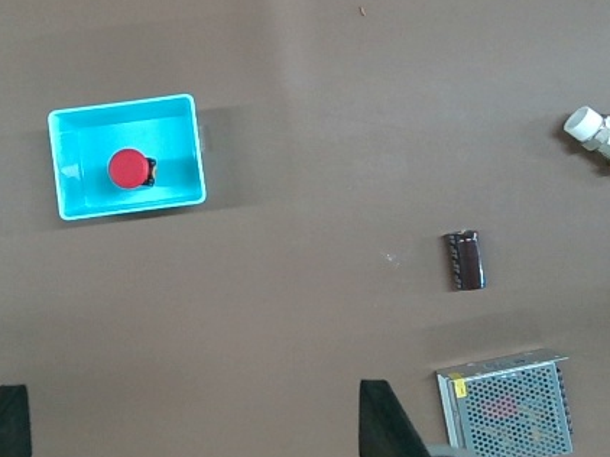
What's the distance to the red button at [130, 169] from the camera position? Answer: 53.6 cm.
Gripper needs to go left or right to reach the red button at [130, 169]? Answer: Left.
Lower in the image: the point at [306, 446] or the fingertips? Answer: The point at [306, 446].
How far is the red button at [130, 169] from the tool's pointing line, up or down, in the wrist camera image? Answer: 4.3 cm up.
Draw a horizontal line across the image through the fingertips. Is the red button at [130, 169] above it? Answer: Yes.
